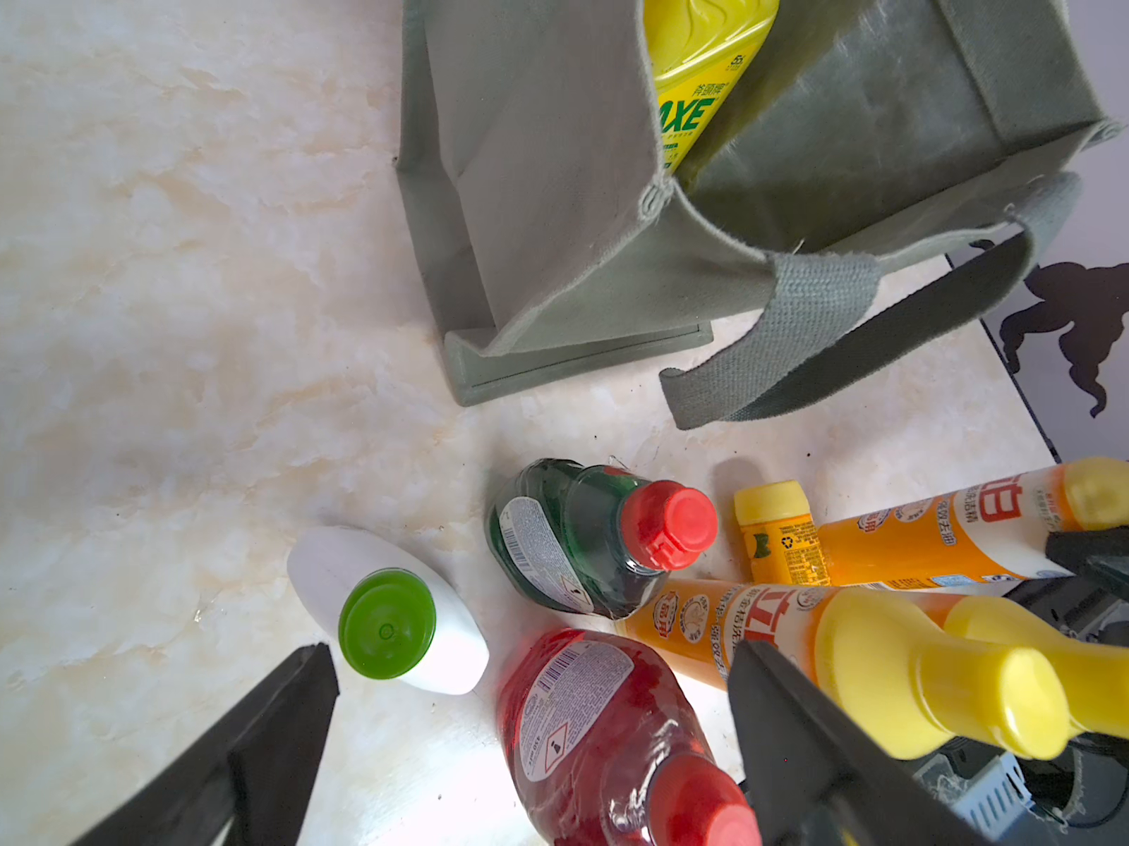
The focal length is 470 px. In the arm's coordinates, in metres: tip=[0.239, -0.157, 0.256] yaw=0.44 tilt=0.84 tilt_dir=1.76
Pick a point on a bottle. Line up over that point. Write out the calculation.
Bottle: at (591, 533)
Where the gripper would land: (467, 633)
Offset right in the picture ≈ 0.049 m
Offset up in the picture ≈ 0.034 m
Picture right, in the arm's axes = (cos(yaw), sin(yaw)) = (cos(0.44), sin(0.44)) = (0.905, 0.426)
Picture up, in the arm's axes = (-sin(yaw), cos(yaw)) = (-0.426, 0.905)
Move = offset right · picture right + offset up · picture up = 0.049 · (0.905, 0.426) + 0.034 · (-0.426, 0.905) = (0.030, 0.052) m
Target = tip + move = (0.239, -0.157) + (0.030, 0.052) = (0.269, -0.105) m
Length of the move = √(0.030² + 0.052²) = 0.060 m
Already lined up (within 0.02 m)? 0.060 ≥ 0.02, so no
